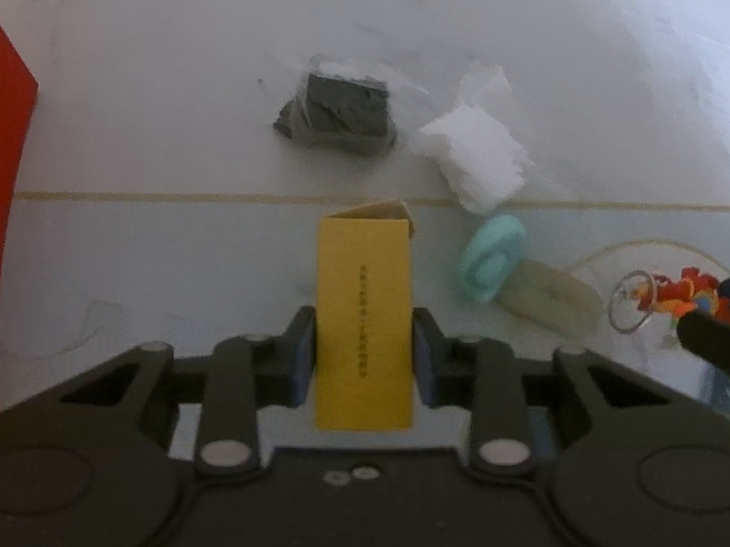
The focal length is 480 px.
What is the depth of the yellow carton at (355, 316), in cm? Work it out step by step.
Actual size ≈ 2.6 cm
Endpoints: (317, 316), (411, 316)
Size in pixels = 411 − 317 = 94 px
Depth = focal length × actual size / size in pixels = 480 × 2.6 / 94 = 13.3 cm
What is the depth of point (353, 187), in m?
0.204
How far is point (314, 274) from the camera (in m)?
0.188
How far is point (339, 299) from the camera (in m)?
0.130
